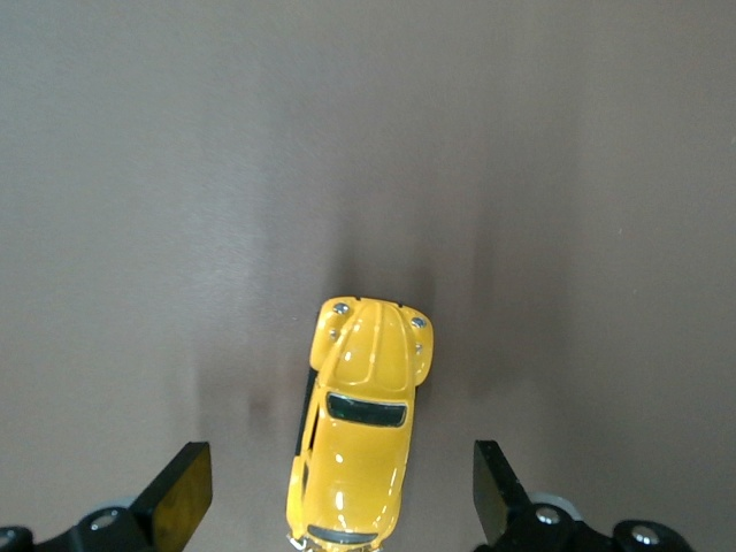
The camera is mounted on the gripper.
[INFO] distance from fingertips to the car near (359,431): 0.5 inches.
